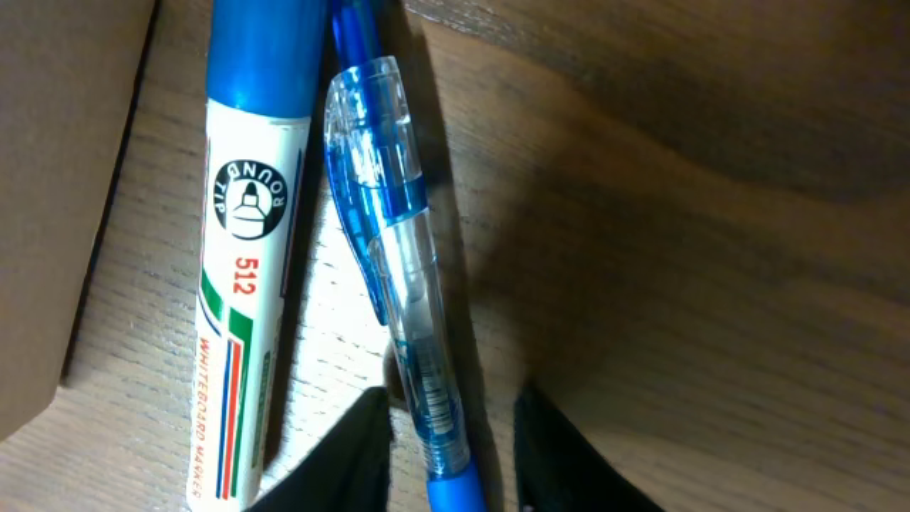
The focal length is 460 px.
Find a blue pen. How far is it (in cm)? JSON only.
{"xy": [371, 148], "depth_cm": 6.5}
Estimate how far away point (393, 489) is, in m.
0.109
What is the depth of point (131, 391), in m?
0.109
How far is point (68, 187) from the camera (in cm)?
7.8
